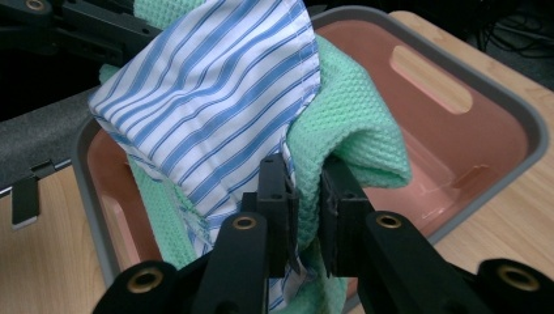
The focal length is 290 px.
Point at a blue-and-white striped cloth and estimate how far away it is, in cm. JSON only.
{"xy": [196, 107], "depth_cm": 10.7}
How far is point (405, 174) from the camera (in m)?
0.093
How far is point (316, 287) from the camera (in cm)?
9.4
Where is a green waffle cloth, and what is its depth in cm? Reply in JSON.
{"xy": [345, 127], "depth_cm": 8.6}
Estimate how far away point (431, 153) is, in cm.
26.6
